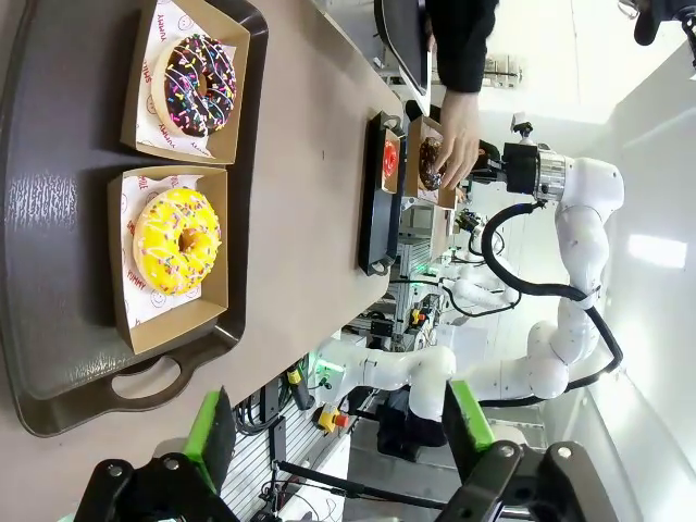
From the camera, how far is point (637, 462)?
2.196 metres
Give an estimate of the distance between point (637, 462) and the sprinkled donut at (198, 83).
3.516 metres
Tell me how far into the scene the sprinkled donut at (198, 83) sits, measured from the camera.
0.306 metres
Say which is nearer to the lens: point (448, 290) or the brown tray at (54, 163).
the brown tray at (54, 163)
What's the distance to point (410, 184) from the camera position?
0.621 metres
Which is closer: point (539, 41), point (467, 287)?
point (467, 287)
